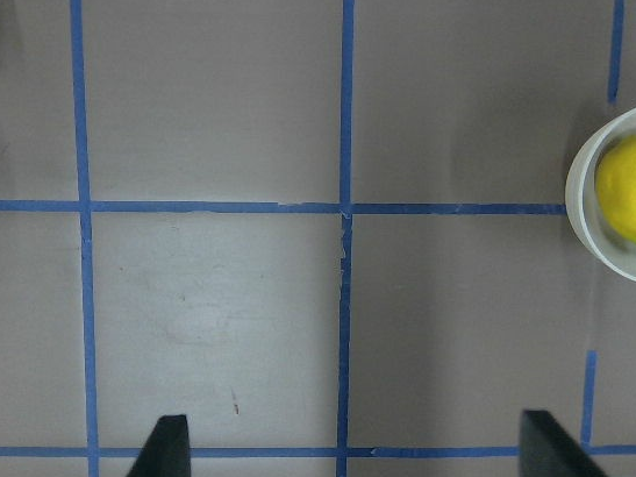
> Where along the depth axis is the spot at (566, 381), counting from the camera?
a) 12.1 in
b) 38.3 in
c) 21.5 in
c
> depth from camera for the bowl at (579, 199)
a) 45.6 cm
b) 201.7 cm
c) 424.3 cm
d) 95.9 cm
a
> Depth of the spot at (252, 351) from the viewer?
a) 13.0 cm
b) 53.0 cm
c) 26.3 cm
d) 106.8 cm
b
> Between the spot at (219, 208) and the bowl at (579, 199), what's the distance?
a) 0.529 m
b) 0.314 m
b
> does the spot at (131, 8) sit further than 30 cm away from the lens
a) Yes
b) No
a
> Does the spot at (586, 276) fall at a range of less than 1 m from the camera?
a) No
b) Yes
b
